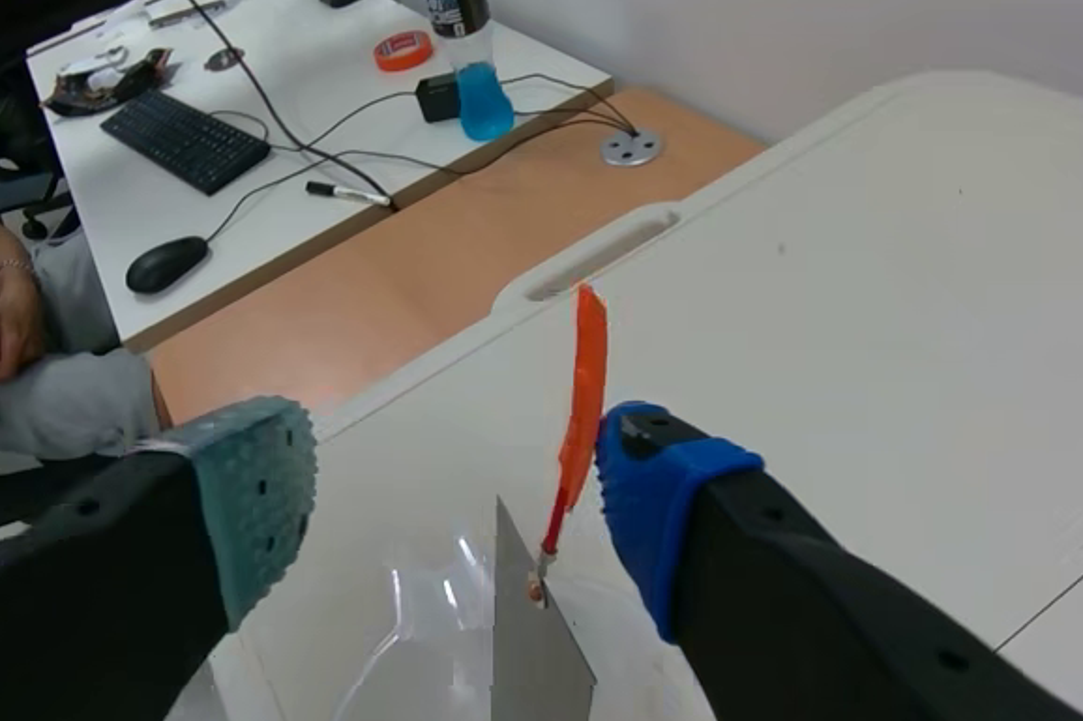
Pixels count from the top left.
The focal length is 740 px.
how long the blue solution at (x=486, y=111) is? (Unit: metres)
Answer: It's 0.087 m long.
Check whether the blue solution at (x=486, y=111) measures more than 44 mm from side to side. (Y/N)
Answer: Y
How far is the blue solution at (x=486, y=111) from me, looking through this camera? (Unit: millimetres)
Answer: The depth is 921 mm.
